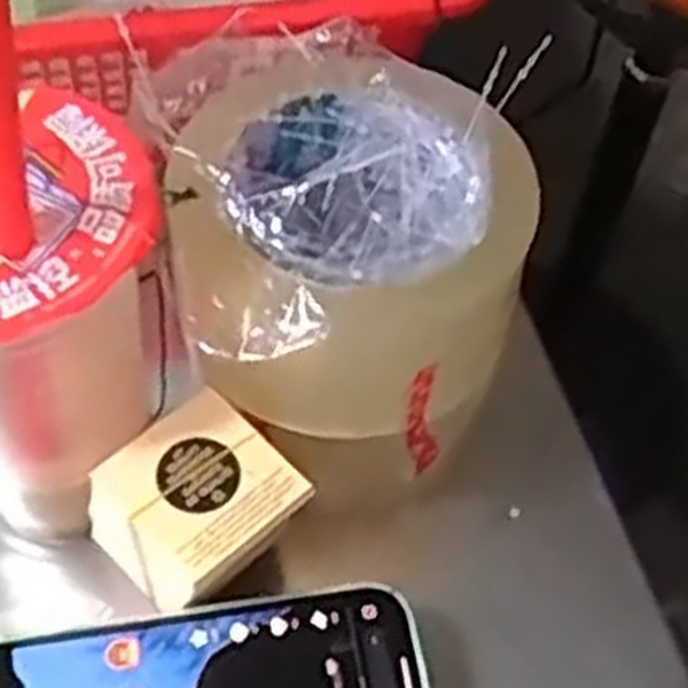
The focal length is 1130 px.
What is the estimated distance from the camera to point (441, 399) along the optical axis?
0.344 m

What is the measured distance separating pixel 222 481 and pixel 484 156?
0.398 feet

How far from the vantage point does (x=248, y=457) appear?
32.0 cm

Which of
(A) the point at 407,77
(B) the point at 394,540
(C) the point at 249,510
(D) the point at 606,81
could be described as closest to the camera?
(C) the point at 249,510

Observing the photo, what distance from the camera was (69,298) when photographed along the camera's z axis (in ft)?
0.896

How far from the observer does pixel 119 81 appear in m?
0.424

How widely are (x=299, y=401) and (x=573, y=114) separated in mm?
640

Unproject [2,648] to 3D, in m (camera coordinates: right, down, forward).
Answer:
(-0.101, 0.090, 0.329)

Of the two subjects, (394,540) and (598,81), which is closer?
(394,540)

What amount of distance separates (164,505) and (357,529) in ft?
0.336

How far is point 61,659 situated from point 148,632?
2.6 cm

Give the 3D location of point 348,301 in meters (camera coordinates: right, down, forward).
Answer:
(0.001, -0.012, 0.313)

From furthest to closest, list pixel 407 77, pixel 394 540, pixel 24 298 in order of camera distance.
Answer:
1. pixel 394 540
2. pixel 407 77
3. pixel 24 298

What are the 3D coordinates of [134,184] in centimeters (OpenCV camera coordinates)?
(-5.4, -4.1, 29.4)

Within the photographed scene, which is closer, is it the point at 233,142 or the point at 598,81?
the point at 233,142

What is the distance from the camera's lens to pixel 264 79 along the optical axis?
1.101 ft

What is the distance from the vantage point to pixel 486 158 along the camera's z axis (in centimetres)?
33.4

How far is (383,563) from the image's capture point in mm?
395

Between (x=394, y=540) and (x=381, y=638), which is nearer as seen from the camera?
(x=381, y=638)

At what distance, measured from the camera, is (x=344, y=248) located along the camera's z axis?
0.315m

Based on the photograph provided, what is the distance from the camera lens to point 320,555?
0.391 meters

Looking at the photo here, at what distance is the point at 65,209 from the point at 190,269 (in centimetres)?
5.3

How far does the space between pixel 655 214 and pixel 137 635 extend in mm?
1208
